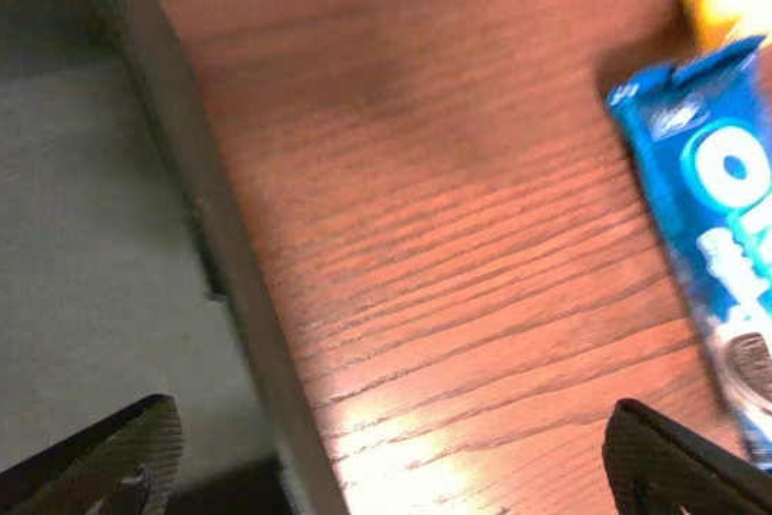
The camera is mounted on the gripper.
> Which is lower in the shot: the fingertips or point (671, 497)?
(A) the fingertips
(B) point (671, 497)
(B) point (671, 497)
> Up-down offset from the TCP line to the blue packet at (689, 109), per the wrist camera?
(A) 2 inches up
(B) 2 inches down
(A) 2 inches up
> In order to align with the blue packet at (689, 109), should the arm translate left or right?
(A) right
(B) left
(A) right
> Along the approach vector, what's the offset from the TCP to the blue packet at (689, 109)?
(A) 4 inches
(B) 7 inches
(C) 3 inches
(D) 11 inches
(A) 4 inches
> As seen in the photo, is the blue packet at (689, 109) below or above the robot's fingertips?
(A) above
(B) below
(A) above
